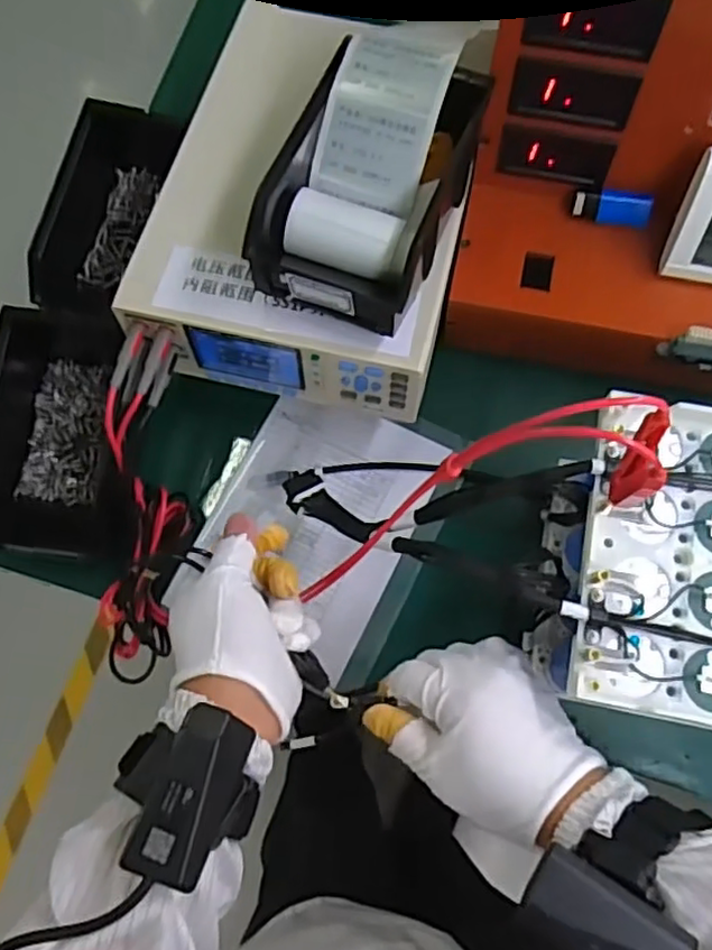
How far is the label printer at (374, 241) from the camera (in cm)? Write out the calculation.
Endpoints: (374, 37), (280, 300)
True size ≈ 18.4 cm
Size in the image = √((374 − 280)² + (300 − 37)²) = 279 px
Focal length ≈ 720 px
Depth = focal length × true size / size in the image = 720 × 18.4 / 279 = 47.5 cm
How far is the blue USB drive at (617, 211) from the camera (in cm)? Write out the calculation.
Endpoints: (571, 203), (652, 213)
True size ≈ 5.9 cm
Size in the image = √((652 − 571)² + (213 − 203)²) = 82 px
Depth = focal length × true size / size in the image = 720 × 5.9 / 82 = 51.8 cm
